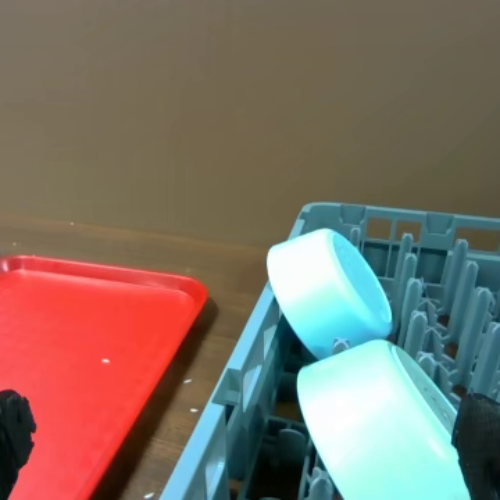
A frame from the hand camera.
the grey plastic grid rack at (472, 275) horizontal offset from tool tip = 0.208 m right
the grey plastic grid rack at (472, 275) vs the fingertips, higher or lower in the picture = higher
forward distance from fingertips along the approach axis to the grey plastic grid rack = 0.290 m
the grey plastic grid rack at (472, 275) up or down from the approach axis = down
